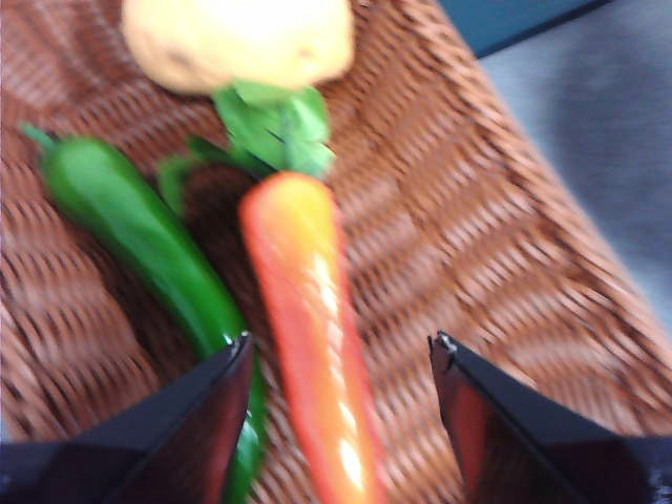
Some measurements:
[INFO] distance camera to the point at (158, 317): 19.9 cm
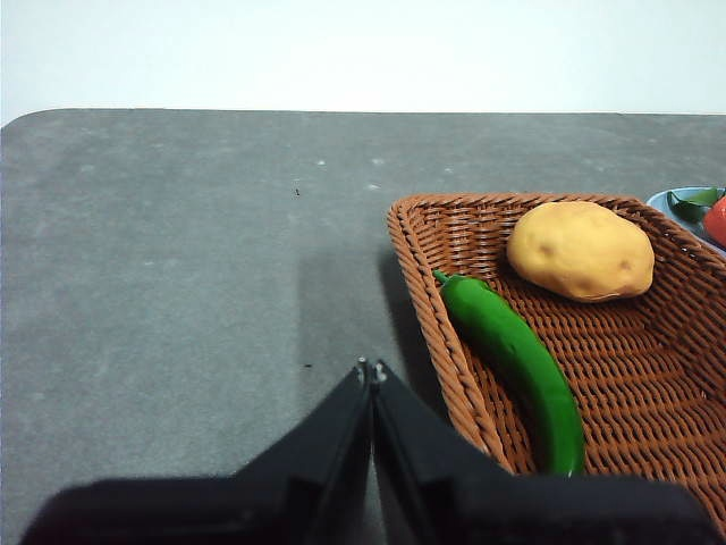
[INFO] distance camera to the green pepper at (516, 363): 26.3 cm
